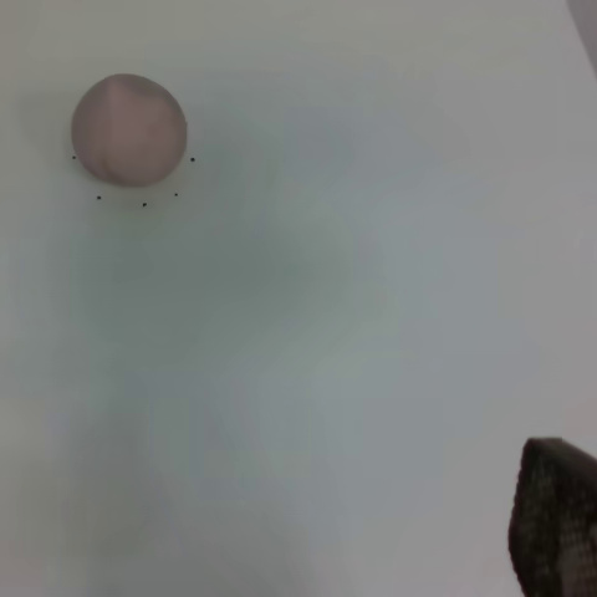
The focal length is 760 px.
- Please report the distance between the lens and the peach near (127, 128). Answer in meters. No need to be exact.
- 0.41 meters
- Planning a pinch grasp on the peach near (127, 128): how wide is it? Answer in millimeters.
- 64 millimeters
